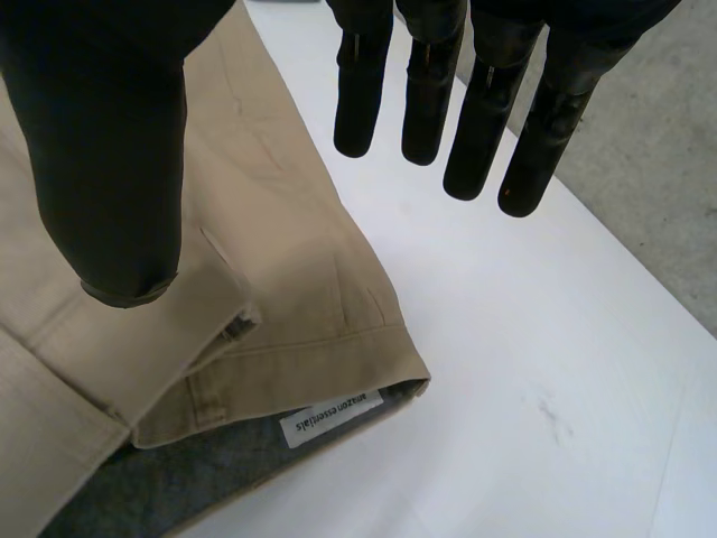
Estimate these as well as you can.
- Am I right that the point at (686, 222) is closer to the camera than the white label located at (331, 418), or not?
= no
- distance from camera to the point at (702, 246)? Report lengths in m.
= 0.575
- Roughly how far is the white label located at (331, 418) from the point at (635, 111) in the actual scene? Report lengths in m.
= 0.570
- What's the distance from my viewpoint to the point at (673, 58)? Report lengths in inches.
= 20.8
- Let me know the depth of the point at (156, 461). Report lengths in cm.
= 21.3
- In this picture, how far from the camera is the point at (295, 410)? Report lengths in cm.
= 25.4
